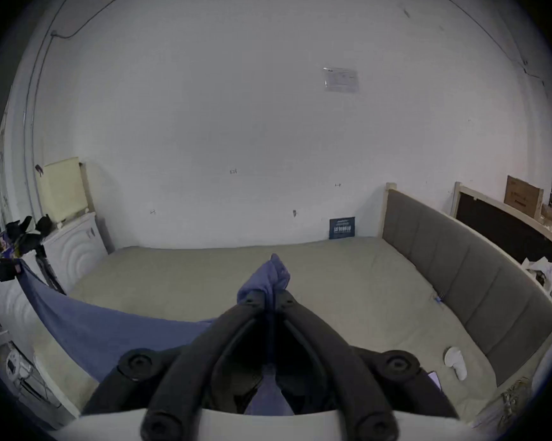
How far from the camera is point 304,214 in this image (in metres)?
1.088

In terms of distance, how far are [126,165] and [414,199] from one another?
181.6 centimetres

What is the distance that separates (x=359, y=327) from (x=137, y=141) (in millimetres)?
1570

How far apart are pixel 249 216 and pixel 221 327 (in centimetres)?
104.0

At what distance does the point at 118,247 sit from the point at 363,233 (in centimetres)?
204.6

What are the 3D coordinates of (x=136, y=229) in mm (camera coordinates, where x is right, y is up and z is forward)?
(-1100, -82, 1153)

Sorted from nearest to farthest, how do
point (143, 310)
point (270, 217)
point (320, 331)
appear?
point (320, 331) → point (143, 310) → point (270, 217)

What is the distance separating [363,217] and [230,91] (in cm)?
111.9

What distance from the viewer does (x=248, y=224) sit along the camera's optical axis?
1.115 metres

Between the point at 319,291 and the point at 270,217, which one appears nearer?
the point at 319,291

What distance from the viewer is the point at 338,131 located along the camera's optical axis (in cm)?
89.9

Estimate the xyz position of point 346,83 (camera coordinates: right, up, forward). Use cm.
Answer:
(40.8, 78.0, 78.6)

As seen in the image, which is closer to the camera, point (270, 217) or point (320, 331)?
point (320, 331)

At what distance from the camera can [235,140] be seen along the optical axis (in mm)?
930

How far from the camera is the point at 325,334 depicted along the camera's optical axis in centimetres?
6.5

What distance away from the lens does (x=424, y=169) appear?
94.6 cm

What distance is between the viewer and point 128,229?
115.7cm

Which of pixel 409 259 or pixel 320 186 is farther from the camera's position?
pixel 320 186

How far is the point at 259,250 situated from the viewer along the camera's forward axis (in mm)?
1081

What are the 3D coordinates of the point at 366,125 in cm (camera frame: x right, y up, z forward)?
(53.3, 55.1, 87.6)

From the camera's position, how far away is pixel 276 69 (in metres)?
0.768

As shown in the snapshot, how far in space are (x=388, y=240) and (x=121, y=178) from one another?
189.2 cm

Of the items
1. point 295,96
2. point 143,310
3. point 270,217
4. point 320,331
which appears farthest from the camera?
point 270,217
